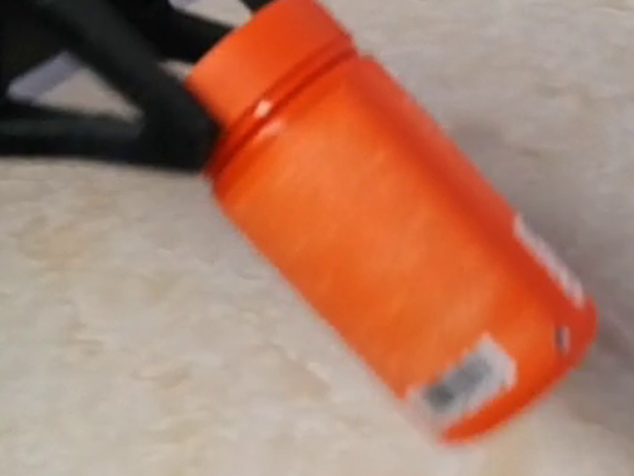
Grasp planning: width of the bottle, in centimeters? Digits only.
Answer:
4.9
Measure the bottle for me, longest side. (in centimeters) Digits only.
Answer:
10.8
